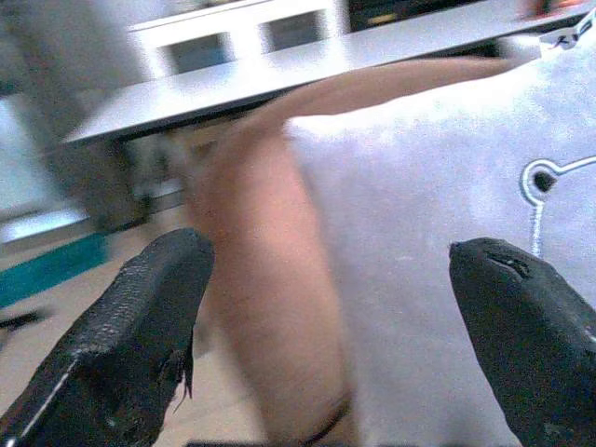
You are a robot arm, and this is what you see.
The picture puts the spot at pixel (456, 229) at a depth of 11.0 inches.
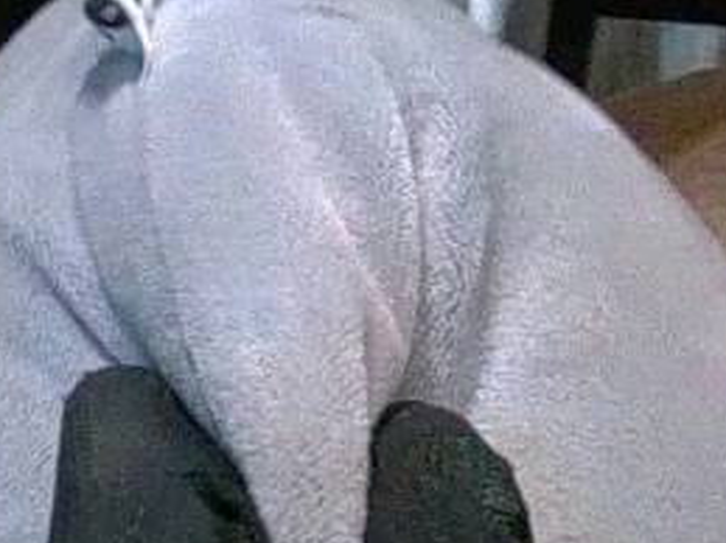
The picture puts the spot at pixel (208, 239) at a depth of 4.2 inches.
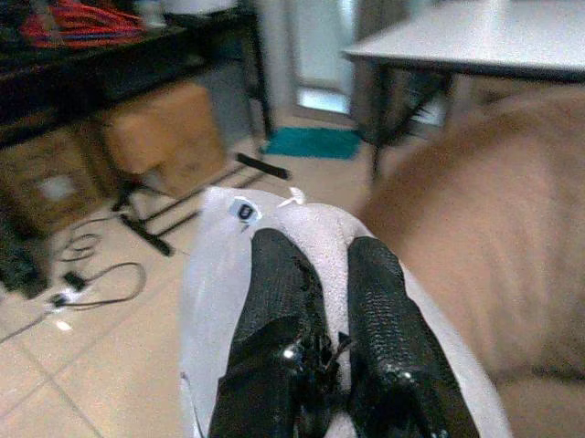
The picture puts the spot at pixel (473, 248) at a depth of 16.5 inches.
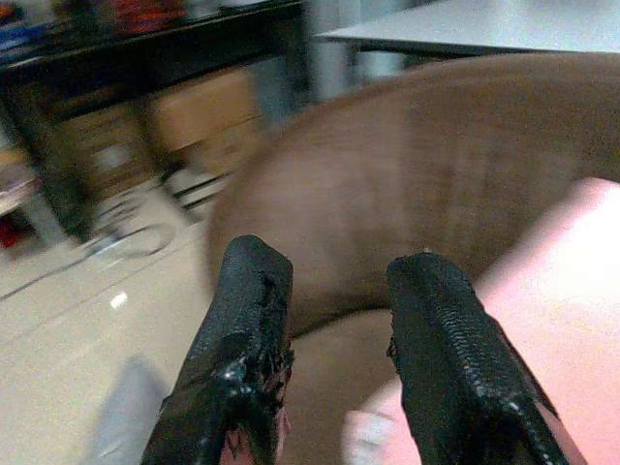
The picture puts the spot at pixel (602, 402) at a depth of 9.3 inches.
